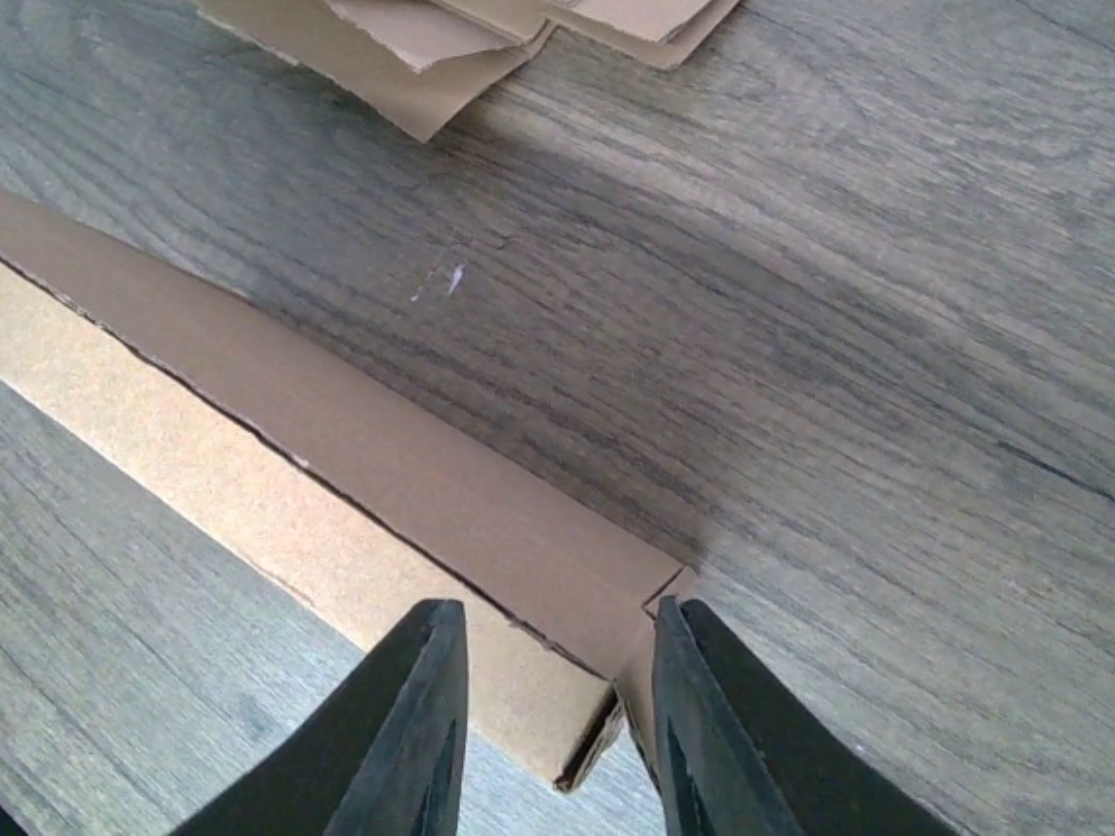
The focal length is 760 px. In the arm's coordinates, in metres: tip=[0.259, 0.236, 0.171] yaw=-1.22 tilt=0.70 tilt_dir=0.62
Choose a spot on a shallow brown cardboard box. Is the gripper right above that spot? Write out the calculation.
Shallow brown cardboard box: at (359, 497)
Going straight down, the gripper lands at: (591, 627)
Offset right in the image ~ -0.037 m
Offset up in the image ~ 0.020 m
Image right, in the arm's axes = (cos(yaw), sin(yaw)) = (cos(-1.22), sin(-1.22)) = (0.344, -0.939)
Image up, in the arm's axes = (-sin(yaw), cos(yaw)) = (0.939, 0.344)
Move = offset right * image right + offset up * image up = -0.037 * (0.344, -0.939) + 0.020 * (0.939, 0.344) = (0.006, 0.042) m
Goal = tip + move = (0.259, 0.236) + (0.006, 0.042) = (0.265, 0.278) m
Distance to move = sqrt(0.006**2 + 0.042**2) = 0.042 m
Lined up (within 0.02 m)? 0.042 >= 0.02, so no
